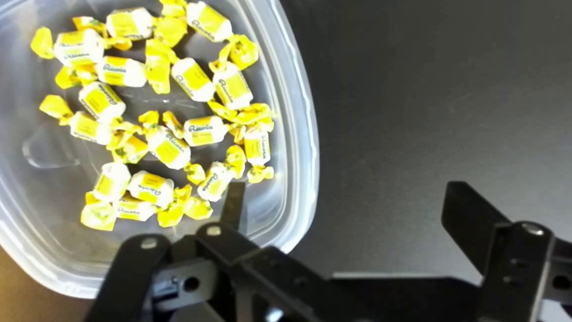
I'd like to know the distance between the spot at (149,157) and the spot at (558,255). (Unit: inches)
Answer: 8.9
Locate a candy and estimate the distance from the camera (inches). (Use "N/A" if it's out of view.)
Answer: (169,148), 9.5 inches
